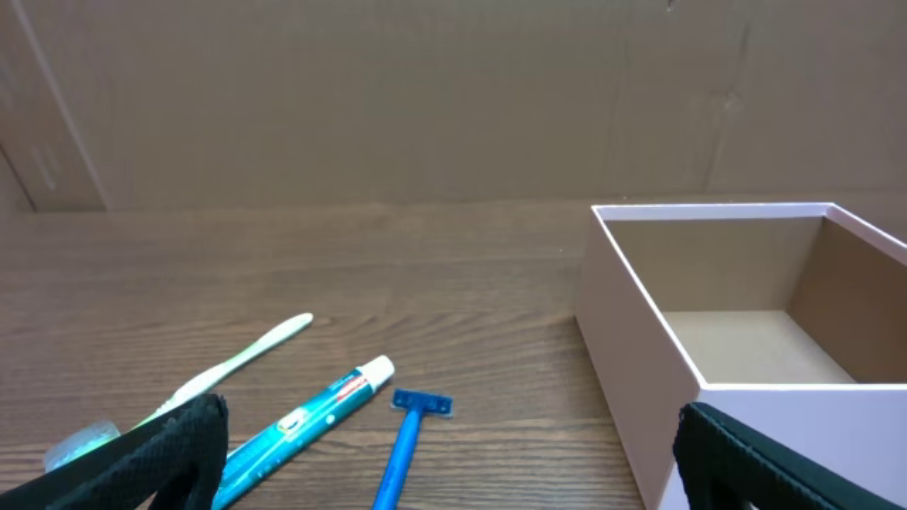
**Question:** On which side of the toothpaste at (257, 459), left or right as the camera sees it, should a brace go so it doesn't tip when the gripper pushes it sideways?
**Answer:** left

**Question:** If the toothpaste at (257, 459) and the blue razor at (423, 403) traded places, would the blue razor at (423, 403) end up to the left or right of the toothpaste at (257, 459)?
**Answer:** left

